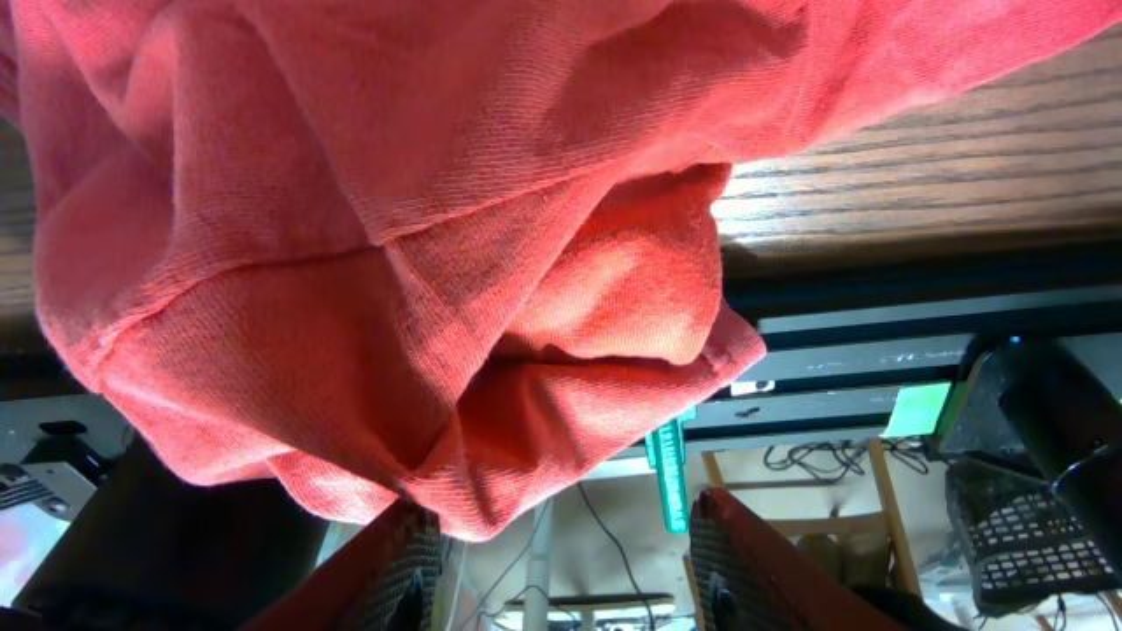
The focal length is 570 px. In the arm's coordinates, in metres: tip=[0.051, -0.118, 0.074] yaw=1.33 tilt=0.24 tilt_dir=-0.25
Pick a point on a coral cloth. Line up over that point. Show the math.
Coral cloth: pixel (379, 263)
Spot straight below the gripper: (562, 337)
Offset right in the image ~ -0.030 m
Offset up in the image ~ 0.033 m
Image right, in the arm's axes = (cos(yaw), sin(yaw)) = (cos(1.33), sin(1.33)) = (0.238, 0.971)
Image up, in the arm's axes = (-sin(yaw), cos(yaw)) = (-0.971, 0.238)
Move = offset right * image right + offset up * image up = -0.030 * (0.238, 0.971) + 0.033 * (-0.971, 0.238) = (-0.039, -0.021) m
New position = tip + move = (0.051, -0.118) + (-0.039, -0.021) = (0.012, -0.139) m
Distance to move = sqrt((-0.039)**2 + (-0.021)**2) = 0.044 m
Lined up already (within 0.02 m)? 0.044 >= 0.02, so no
